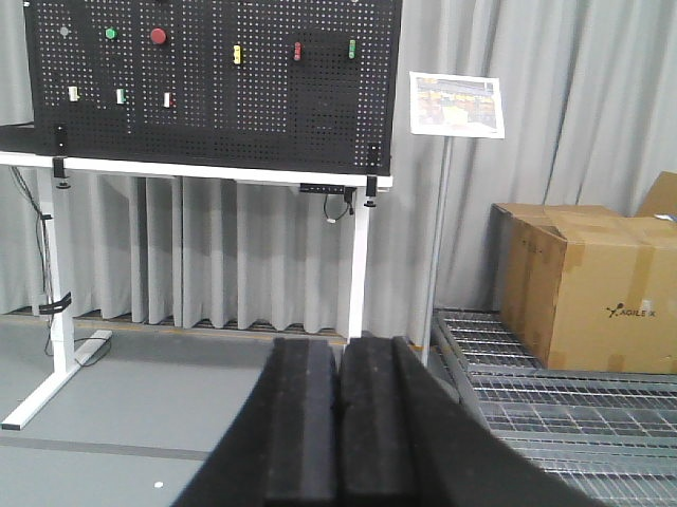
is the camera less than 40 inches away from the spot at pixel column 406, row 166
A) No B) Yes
A)
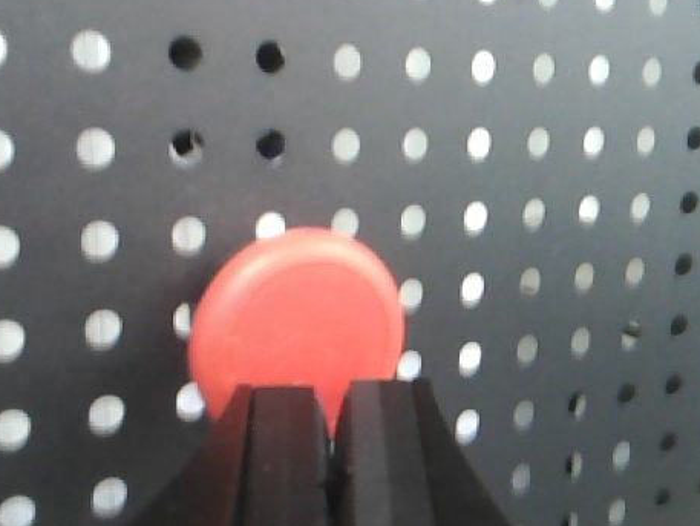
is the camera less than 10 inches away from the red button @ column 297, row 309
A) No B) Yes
B)
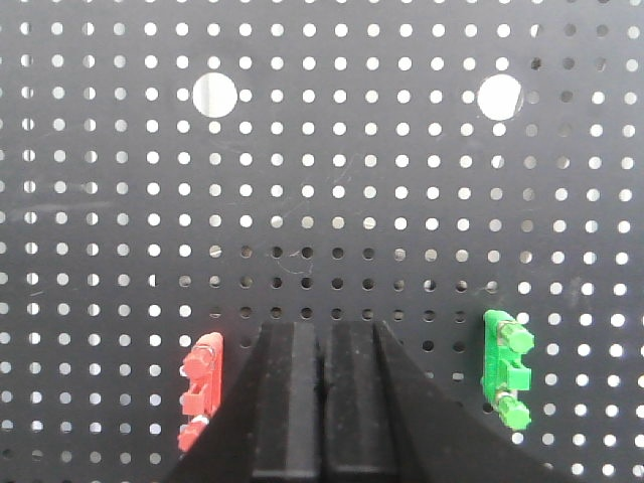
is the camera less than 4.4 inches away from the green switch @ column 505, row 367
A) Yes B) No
B)
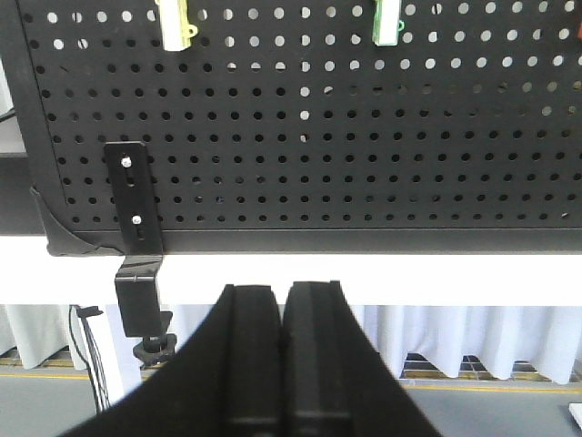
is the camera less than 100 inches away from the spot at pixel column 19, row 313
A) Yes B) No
A)
